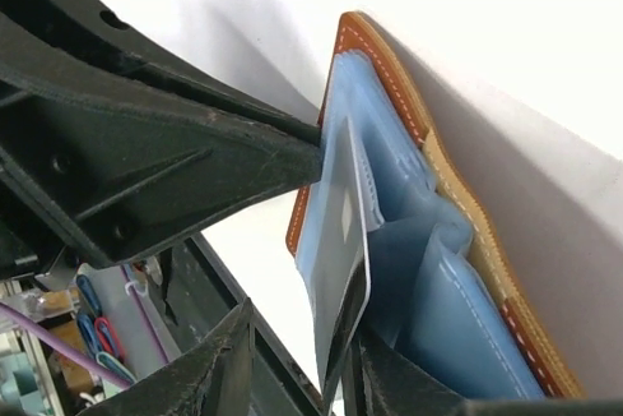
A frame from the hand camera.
Do we move right or left to line up with the wallet located at (445, 300)? Reply in plain English. Answer: The answer is right.
Range to the wallet located at (445, 300) in cm? No need to be exact. Reply in plain English. Answer: The camera is 10 cm from the wallet located at (445, 300).
